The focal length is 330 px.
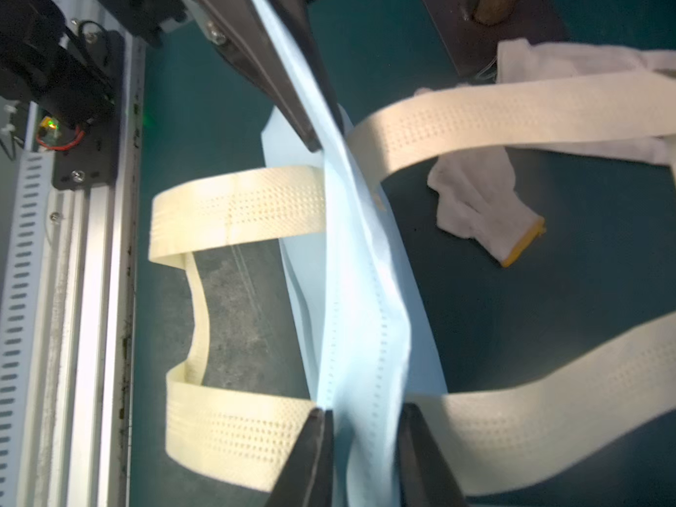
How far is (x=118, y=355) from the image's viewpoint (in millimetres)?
360

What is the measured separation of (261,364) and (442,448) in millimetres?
278

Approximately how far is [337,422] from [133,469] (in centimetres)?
35.2

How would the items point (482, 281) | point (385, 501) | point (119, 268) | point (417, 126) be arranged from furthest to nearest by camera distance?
point (119, 268), point (482, 281), point (417, 126), point (385, 501)

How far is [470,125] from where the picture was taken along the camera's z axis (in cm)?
10.6

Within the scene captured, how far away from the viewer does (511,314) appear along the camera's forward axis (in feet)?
1.082

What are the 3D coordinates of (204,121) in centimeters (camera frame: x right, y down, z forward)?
(-16.4, -15.1, 40.7)

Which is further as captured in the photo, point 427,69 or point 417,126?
point 427,69

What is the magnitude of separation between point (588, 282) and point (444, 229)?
155 millimetres

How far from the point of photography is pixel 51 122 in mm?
411

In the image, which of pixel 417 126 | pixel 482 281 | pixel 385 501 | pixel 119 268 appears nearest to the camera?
pixel 385 501

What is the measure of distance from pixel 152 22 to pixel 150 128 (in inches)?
12.00

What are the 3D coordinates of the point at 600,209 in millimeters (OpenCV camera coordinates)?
(285, -44, 344)

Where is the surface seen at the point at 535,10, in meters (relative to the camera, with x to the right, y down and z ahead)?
(0.248, -0.284, 0.393)

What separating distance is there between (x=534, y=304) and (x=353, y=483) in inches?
12.39

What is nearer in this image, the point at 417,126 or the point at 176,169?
the point at 417,126

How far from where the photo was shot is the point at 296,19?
10.8 centimetres

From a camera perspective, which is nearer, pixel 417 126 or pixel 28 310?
pixel 417 126

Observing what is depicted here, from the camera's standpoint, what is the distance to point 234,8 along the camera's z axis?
4.32 inches

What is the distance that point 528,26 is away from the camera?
39.0cm

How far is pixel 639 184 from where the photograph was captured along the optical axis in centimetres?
34.5

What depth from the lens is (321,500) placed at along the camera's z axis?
0.068m

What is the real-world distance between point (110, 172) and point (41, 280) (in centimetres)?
13.4
